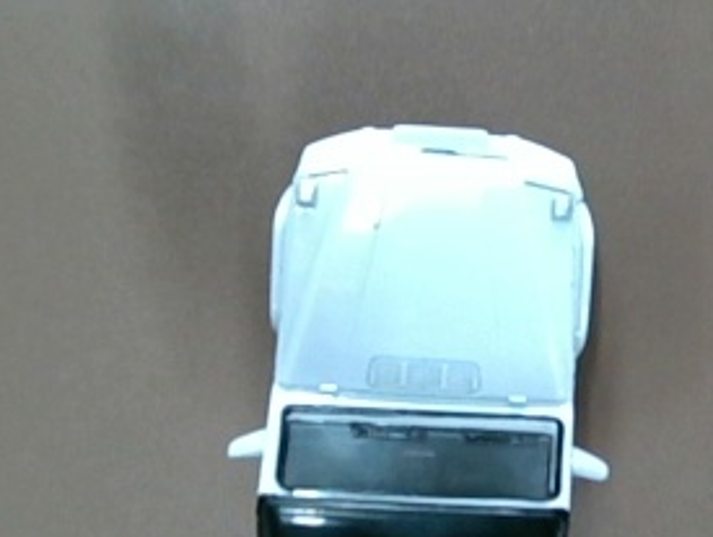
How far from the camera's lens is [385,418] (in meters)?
0.14

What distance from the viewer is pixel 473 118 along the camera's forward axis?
17.9 centimetres

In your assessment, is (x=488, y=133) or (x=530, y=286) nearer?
(x=530, y=286)

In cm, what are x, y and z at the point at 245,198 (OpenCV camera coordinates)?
(-2.0, -1.3, 18.5)

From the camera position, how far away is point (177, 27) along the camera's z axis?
7.16 inches

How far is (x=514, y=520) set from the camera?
0.456ft

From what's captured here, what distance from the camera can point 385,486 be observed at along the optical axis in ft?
0.46

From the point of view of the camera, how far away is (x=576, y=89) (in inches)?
6.94

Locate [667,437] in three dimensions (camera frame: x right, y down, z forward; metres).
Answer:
(0.058, 0.031, 0.183)

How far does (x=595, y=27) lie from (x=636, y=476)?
8.3cm

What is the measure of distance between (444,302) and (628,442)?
0.194 ft

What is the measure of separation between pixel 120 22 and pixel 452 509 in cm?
10.4

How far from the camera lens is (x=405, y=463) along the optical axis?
0.14 m

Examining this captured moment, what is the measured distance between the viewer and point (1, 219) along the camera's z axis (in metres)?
0.19

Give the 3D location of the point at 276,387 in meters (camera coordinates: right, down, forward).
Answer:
(-0.011, 0.017, 0.150)

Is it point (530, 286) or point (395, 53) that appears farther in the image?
point (395, 53)

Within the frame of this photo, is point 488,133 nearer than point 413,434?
No

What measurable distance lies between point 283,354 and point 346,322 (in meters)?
0.01

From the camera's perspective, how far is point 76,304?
0.19 m

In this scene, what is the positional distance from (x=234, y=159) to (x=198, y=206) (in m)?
0.01

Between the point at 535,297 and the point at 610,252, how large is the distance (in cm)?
3.8
